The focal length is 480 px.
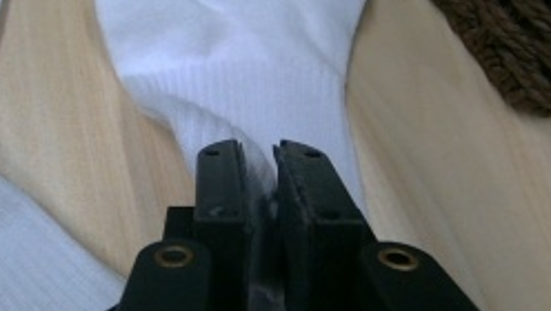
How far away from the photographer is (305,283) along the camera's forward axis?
75 mm

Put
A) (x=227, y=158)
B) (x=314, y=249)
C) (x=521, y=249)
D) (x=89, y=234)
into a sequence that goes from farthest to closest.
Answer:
(x=521, y=249) > (x=89, y=234) > (x=227, y=158) > (x=314, y=249)

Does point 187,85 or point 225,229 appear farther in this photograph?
point 187,85

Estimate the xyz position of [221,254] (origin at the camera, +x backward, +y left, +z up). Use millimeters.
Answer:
(-75, 9, -15)

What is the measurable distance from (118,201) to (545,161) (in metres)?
0.137

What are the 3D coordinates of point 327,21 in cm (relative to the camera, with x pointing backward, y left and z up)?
(-17.3, -1.8, 4.7)

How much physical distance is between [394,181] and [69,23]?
12.1 cm

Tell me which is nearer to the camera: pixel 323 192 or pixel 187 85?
pixel 323 192

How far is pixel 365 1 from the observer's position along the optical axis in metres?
0.182

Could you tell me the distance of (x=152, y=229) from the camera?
138 mm

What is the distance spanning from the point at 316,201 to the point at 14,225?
3.78 inches

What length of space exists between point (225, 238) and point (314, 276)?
15 mm

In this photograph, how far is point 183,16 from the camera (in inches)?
6.41

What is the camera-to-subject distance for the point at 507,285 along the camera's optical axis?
0.491 feet

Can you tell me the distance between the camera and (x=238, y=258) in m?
0.076

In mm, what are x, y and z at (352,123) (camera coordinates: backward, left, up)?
(-163, -24, 11)

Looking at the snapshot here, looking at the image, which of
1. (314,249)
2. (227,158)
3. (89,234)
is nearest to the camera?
(314,249)

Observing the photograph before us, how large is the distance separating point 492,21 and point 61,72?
143 millimetres

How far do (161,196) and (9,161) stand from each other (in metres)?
0.048

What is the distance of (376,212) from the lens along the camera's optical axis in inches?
5.98

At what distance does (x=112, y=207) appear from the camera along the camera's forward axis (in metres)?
0.138

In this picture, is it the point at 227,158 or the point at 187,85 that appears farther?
the point at 187,85

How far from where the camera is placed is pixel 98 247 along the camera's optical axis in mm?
133
